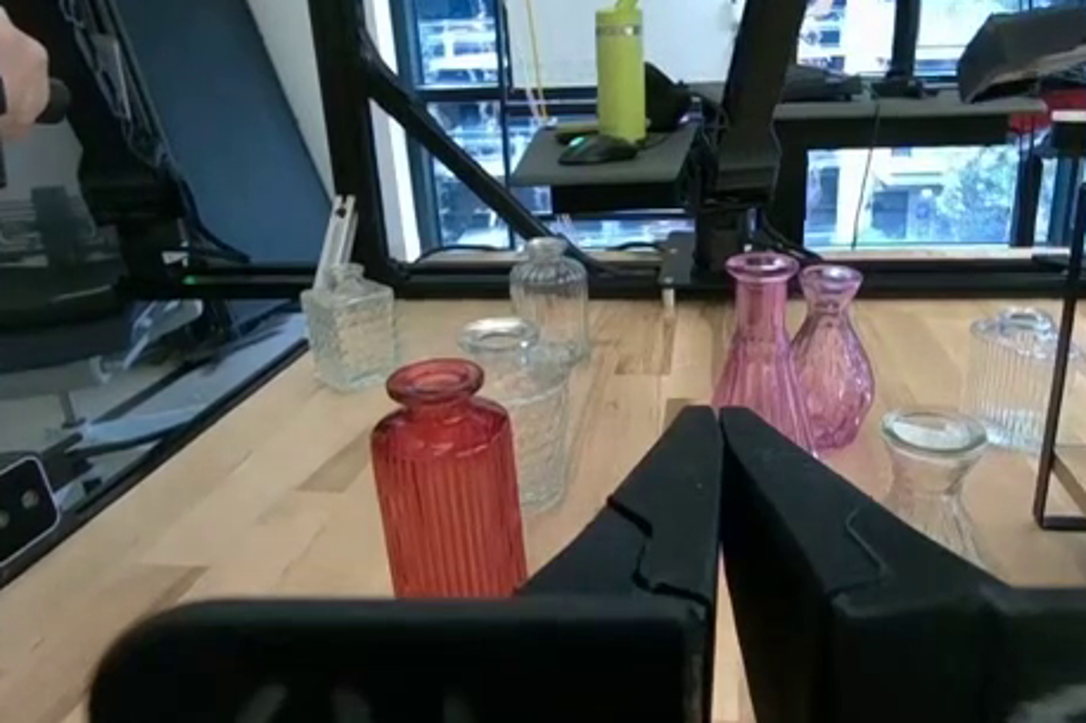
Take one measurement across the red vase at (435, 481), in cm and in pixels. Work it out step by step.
True size ≈ 4.8 cm
Edge pixels: (378, 488), (512, 473)
Apparent size = √((512 - 378)² + (488 - 473)²) = 135 px
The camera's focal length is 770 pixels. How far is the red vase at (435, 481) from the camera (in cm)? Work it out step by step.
Distance from the camera = focal length × true size / apparent size = 770 × 4.8 / 135 = 27.4 cm
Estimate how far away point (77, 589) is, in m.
0.374
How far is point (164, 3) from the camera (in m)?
2.710
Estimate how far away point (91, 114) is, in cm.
70.1
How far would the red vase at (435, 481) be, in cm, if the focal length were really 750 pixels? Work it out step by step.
Distance from the camera = focal length × true size / apparent size = 750 × 4.8 / 135 = 26.7 cm
